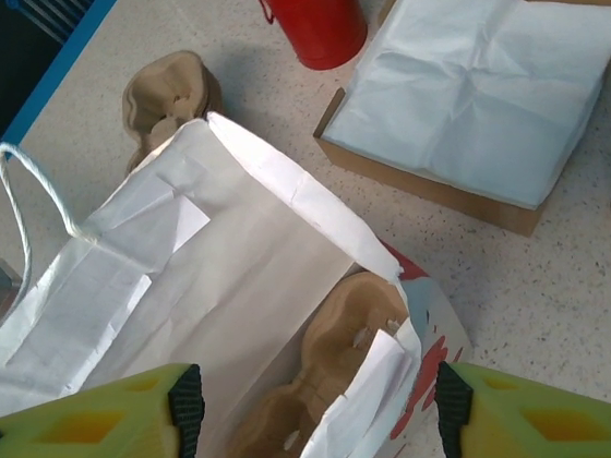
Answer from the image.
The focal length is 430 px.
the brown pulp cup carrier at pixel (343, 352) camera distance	367 mm
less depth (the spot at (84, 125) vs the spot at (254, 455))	The spot at (254, 455)
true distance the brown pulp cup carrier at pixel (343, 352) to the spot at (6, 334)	252 mm
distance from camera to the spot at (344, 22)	455 mm
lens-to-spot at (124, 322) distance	214 mm
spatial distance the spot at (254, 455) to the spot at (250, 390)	60 mm
